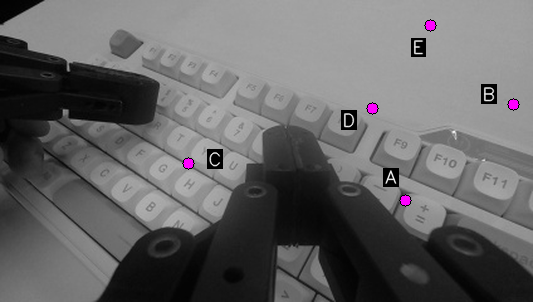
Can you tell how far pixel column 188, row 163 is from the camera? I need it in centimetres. 14.8 cm from the camera.
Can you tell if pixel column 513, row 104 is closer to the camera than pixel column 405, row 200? No
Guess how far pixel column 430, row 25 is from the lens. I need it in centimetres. The depth is 23.0 cm.
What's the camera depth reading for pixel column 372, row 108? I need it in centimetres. About 18.9 cm.
